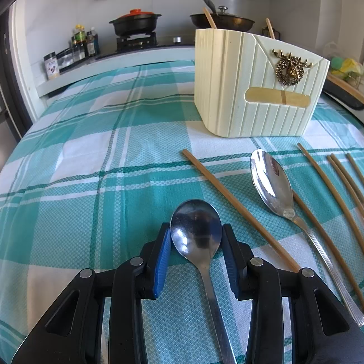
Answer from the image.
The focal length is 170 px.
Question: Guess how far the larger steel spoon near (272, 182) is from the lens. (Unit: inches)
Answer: 5.1 inches

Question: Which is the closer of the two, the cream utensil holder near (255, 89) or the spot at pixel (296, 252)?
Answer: The spot at pixel (296, 252)

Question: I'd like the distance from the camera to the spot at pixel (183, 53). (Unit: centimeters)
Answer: 46.6 centimeters

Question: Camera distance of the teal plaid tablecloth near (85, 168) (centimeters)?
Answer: 17.3 centimeters

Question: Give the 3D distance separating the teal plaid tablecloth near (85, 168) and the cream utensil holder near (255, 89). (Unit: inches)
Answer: 7.9 inches

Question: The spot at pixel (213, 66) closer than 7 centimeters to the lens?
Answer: No

